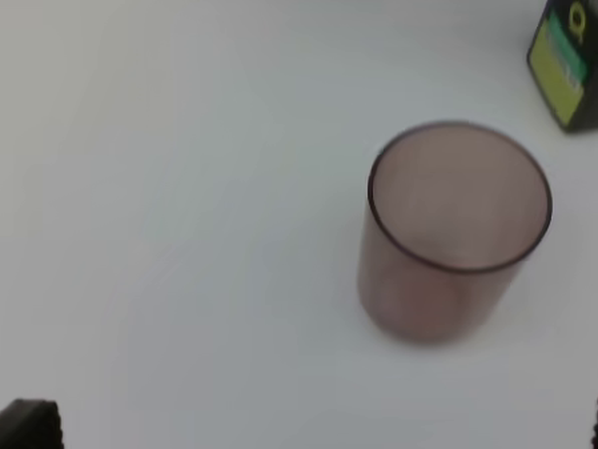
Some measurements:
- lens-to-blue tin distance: Not in frame
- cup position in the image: (454, 232)
